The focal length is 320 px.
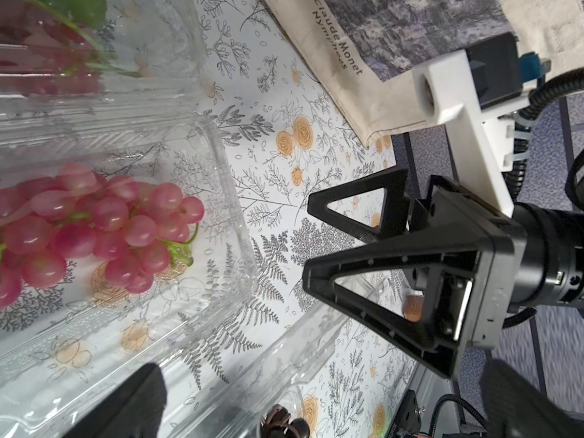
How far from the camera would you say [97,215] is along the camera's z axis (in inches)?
7.64

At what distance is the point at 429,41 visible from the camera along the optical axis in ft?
1.108

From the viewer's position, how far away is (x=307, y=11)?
0.366 m

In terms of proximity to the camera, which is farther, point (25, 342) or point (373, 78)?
point (373, 78)

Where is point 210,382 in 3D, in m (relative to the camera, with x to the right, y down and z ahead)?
(-0.065, 0.124, 0.286)

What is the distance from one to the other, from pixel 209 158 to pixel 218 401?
0.634 feet

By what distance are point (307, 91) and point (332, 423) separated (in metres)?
0.385

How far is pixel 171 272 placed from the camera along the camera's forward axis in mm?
263

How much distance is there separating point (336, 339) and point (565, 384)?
0.543m

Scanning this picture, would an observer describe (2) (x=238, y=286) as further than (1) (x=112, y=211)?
Yes

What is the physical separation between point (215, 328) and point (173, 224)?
0.352 ft

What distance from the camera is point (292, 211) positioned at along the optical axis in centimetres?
37.6

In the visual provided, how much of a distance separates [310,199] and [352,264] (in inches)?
3.39

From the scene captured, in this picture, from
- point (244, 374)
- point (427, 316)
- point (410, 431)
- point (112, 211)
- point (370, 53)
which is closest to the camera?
point (427, 316)

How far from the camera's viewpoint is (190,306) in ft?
0.901

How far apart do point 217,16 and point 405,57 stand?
22.0 centimetres

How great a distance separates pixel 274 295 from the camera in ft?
1.141

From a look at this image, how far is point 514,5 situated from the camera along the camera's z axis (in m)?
0.260

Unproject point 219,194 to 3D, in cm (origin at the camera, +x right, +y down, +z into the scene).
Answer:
(-6.4, -2.2, 30.1)

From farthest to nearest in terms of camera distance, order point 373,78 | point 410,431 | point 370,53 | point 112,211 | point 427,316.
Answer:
point 410,431 → point 373,78 → point 370,53 → point 112,211 → point 427,316

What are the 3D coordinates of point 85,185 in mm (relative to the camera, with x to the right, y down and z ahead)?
(-116, -19, 194)

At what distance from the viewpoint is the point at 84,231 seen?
0.615 ft

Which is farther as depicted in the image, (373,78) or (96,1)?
(373,78)
